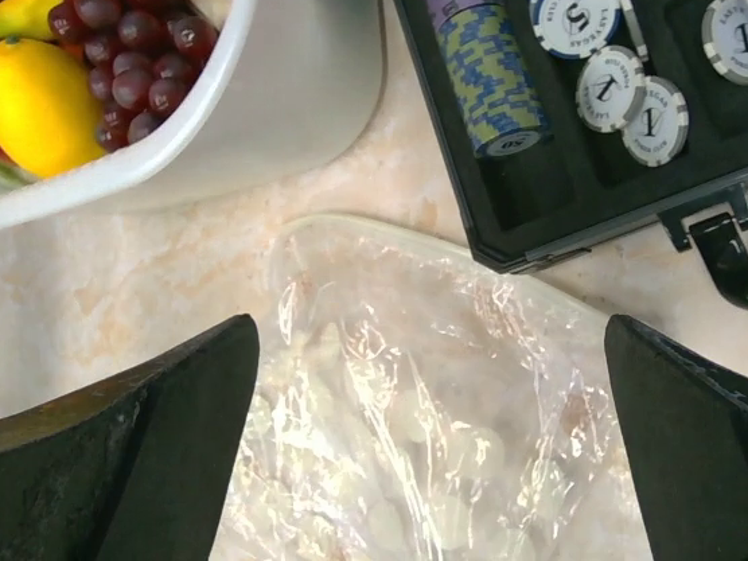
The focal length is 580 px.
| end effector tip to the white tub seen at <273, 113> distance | 188 mm. |
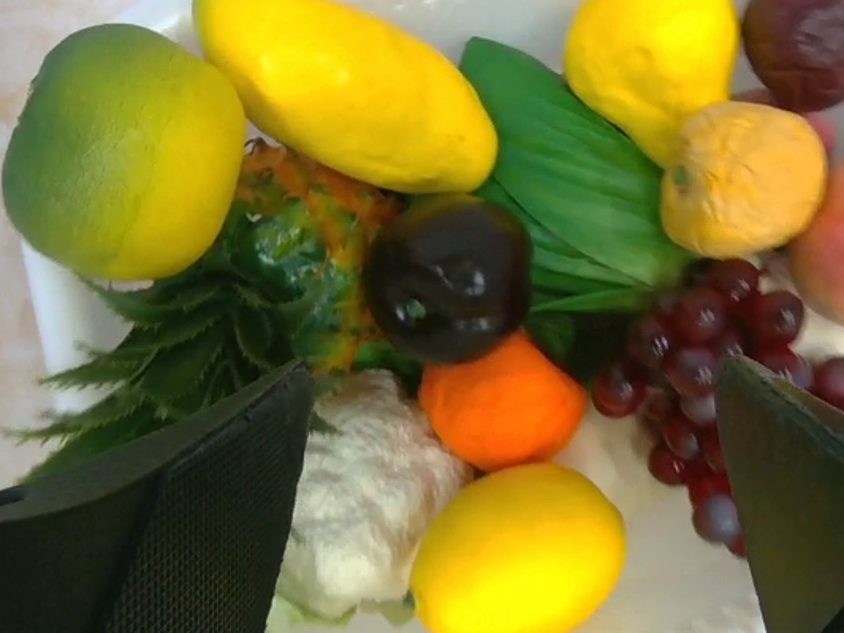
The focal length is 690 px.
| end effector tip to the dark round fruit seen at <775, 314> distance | 136 mm. |
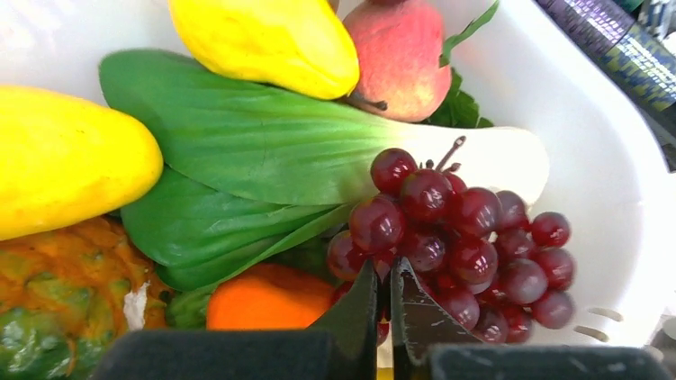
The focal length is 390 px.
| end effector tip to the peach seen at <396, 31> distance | 121 mm. |
